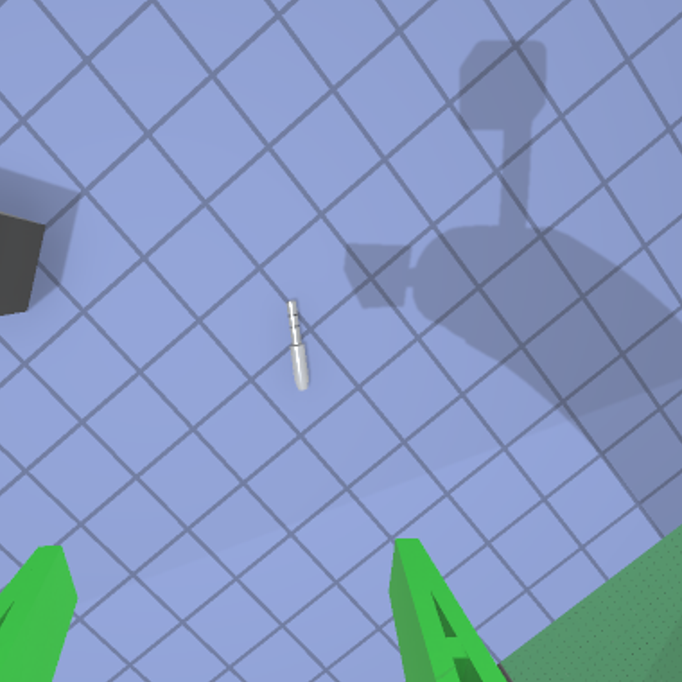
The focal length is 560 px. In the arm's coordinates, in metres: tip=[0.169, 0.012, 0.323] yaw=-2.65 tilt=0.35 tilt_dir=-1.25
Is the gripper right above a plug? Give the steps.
Plug: pixel (297, 349)
Where the gripper would land: (239, 357)
Error right in the picture: about 0.040 m
Error up in the picture: about 0.006 m
Picture right, in the arm's axes = (cos(yaw), sin(yaw)) = (cos(-2.65), sin(-2.65)) = (-0.882, -0.472)
Picture up, in the arm's axes = (-sin(yaw), cos(yaw)) = (0.472, -0.882)
Move = error right * picture right + error up * picture up = 0.040 * (-0.882, -0.472) + 0.006 * (0.472, -0.882) = (-0.032, -0.024) m
Goal = tip + move = (0.169, 0.012) + (-0.032, -0.024) = (0.137, -0.012) m
Distance to move = sqrt((-0.032)^2 + (-0.024)^2) = 0.040 m
Lined up (within 0.02 m)? 0.040 >= 0.02, so no
